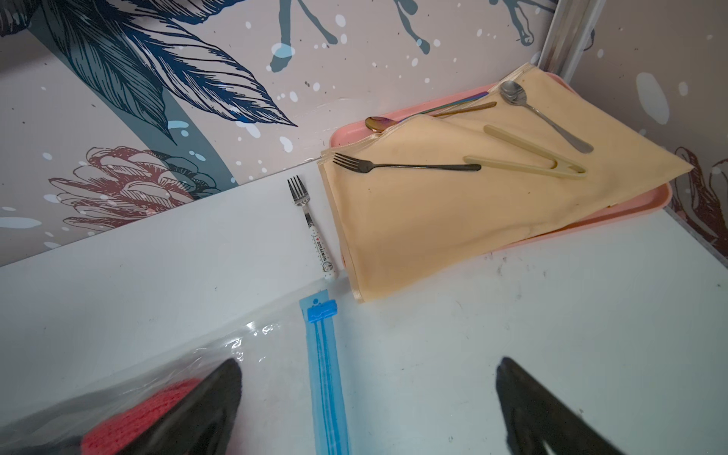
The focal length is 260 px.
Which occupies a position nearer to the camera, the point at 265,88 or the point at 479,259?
the point at 479,259

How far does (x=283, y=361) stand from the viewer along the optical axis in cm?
27.9

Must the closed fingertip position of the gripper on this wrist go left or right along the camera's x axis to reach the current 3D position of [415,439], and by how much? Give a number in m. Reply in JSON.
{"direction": "right", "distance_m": 0.046}

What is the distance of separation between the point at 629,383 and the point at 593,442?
24.7cm

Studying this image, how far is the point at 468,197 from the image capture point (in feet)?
1.088

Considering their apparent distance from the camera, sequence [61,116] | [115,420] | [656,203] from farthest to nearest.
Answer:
1. [61,116]
2. [656,203]
3. [115,420]

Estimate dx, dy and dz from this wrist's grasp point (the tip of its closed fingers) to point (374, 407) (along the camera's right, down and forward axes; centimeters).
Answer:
(1.0, 11.1, 14.8)

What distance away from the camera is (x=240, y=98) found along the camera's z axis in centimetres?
40.1

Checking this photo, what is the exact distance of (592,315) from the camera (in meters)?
0.247

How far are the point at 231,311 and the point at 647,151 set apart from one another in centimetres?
53.6

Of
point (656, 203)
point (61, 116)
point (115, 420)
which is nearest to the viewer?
point (115, 420)

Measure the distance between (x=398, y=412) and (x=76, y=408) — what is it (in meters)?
0.369

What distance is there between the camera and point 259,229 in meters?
0.380

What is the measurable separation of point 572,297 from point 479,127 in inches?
9.68

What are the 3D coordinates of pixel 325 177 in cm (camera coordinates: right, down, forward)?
(-5.6, -6.8, 38.6)

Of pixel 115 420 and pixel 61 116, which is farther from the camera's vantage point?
pixel 61 116

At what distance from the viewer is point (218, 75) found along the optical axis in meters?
0.372

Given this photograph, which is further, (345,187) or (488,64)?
(488,64)

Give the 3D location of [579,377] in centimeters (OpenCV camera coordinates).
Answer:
(19.2, 12.6, 22.5)

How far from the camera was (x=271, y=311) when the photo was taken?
1.020 ft

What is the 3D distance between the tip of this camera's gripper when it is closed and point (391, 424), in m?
0.185

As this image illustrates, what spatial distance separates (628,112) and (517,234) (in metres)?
0.269

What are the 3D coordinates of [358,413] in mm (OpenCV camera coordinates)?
(-5, 167, 242)

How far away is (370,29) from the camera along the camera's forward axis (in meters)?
0.379

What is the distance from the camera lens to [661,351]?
22.4 cm

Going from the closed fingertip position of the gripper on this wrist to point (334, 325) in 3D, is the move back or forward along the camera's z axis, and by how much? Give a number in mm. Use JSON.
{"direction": "forward", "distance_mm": 194}

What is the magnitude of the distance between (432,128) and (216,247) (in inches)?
14.53
